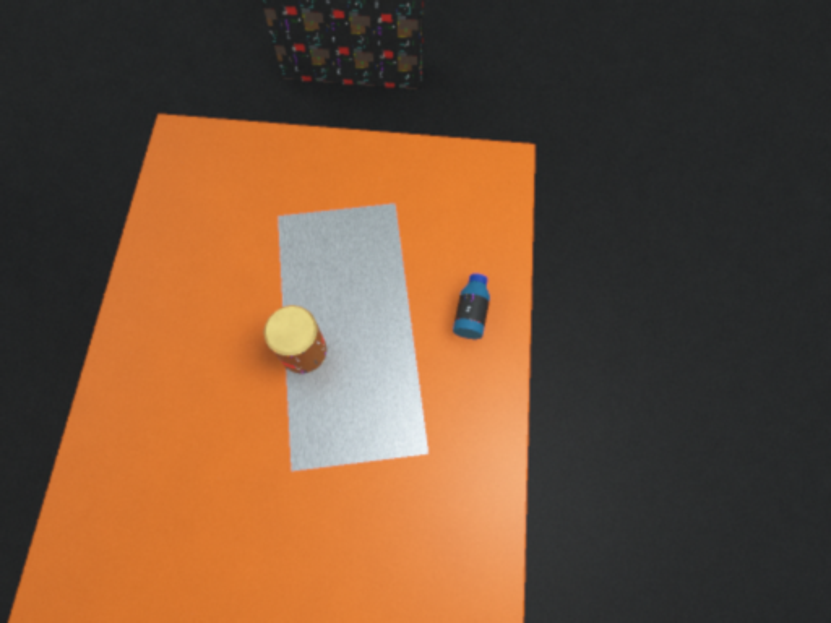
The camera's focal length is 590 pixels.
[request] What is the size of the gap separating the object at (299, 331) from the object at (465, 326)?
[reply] 196 millimetres
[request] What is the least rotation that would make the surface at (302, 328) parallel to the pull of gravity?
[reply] 90 deg
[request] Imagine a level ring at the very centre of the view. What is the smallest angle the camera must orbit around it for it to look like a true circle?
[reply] 20 deg
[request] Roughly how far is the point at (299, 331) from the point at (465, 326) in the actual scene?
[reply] 246 millimetres
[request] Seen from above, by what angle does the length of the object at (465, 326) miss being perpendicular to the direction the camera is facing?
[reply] 78 deg
